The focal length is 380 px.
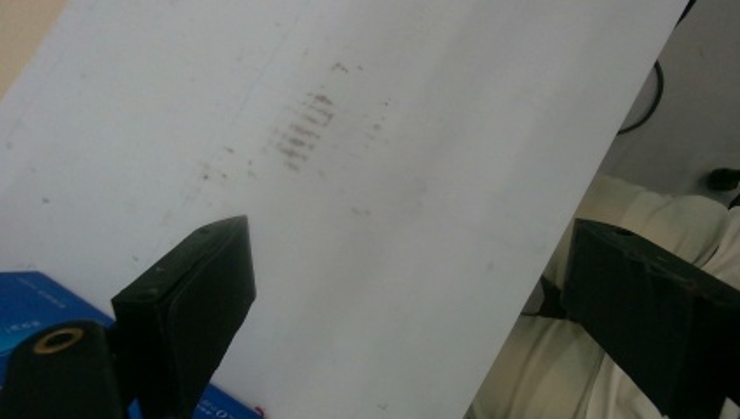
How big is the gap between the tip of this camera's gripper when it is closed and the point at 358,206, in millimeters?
220

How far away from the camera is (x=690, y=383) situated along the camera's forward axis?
0.064 meters

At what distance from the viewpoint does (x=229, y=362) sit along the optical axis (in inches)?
12.62

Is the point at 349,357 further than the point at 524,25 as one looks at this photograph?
No

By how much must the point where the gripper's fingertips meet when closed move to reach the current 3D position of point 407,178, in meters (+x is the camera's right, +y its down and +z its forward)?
(0.024, -0.033, 0.220)

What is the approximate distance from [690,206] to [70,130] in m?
0.649

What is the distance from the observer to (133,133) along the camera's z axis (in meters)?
0.346

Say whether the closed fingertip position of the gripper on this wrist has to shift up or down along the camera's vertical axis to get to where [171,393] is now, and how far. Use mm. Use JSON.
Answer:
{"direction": "down", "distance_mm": 25}

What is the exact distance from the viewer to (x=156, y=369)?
64 millimetres

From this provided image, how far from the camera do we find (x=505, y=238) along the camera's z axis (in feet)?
1.064

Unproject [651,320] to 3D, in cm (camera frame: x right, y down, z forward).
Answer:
(5.3, 2.1, 6.9)

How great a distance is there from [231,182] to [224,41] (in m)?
0.135

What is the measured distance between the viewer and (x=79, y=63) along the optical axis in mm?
354

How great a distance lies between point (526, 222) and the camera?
12.80 inches

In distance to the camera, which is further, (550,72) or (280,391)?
(550,72)

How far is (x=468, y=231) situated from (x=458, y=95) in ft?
0.402

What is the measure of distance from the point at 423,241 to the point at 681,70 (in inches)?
44.39

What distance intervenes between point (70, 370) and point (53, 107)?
40.8 cm

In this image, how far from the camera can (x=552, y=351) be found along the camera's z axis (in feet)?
1.440

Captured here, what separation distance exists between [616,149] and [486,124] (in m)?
0.862

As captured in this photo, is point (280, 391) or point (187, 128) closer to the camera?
point (280, 391)

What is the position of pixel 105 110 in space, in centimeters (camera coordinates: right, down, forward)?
(-24.5, -9.2, 34.9)

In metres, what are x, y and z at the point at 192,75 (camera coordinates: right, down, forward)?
(-0.163, -0.124, 0.349)

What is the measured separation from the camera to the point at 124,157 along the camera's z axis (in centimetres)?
34.3

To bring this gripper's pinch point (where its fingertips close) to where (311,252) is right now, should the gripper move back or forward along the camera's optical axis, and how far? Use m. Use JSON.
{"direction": "forward", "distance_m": 0.216}
